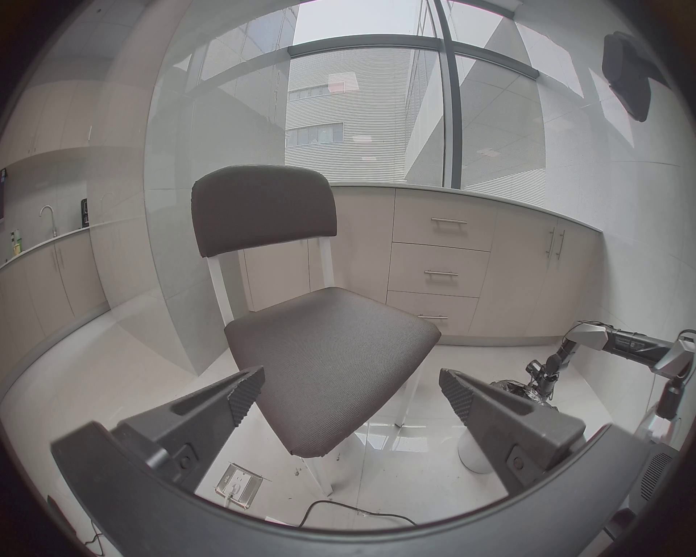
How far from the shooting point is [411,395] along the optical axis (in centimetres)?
49.3

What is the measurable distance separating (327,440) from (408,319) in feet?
0.989

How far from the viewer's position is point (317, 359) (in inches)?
11.85

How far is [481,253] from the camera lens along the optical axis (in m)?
0.716

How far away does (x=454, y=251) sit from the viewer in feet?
2.429

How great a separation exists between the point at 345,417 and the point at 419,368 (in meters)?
0.323

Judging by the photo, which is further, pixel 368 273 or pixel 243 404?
pixel 368 273

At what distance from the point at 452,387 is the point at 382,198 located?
29.64 inches

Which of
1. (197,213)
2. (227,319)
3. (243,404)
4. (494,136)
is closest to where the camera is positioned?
(243,404)

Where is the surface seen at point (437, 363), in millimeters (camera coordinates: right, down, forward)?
(449, 418, 855)

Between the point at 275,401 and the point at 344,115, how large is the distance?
1513 mm

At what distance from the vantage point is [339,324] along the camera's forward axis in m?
0.408

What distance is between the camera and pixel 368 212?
751mm

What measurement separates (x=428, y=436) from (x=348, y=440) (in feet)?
0.927

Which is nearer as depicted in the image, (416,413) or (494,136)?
(416,413)

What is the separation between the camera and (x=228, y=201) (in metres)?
0.343

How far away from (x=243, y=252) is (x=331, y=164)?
82.7 centimetres

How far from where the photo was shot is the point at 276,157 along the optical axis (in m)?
1.092

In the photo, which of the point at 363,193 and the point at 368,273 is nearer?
the point at 363,193

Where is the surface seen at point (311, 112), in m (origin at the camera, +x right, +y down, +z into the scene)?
(-0.270, -1.196, 1.043)

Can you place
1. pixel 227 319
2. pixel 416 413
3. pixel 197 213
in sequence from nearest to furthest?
pixel 197 213, pixel 227 319, pixel 416 413

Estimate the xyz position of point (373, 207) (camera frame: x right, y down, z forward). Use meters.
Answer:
(0.100, -0.301, 0.740)

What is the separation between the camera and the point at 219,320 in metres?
0.818
